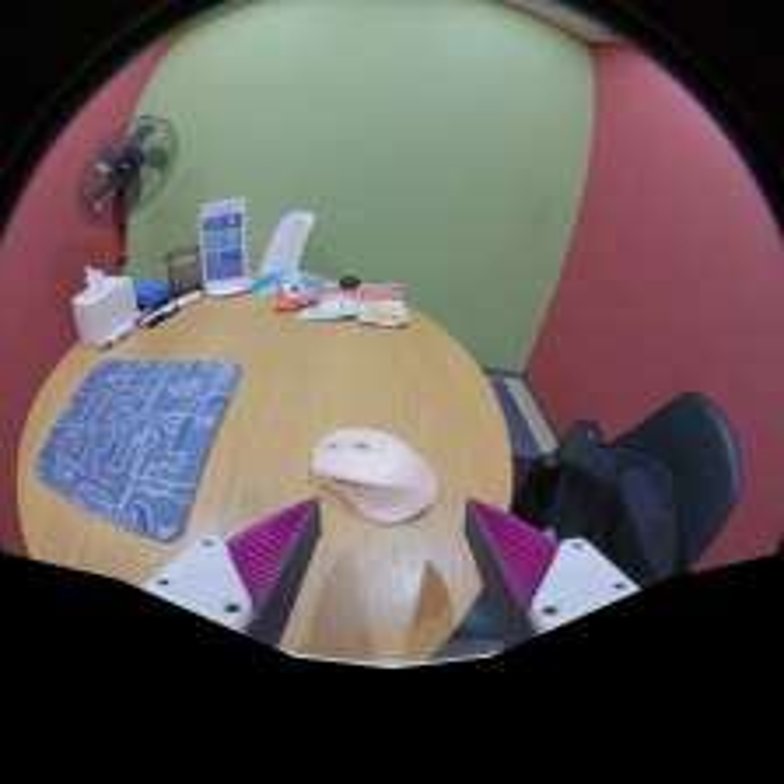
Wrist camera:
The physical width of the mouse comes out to 2.6 in.
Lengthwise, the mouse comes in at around 4.2 in.
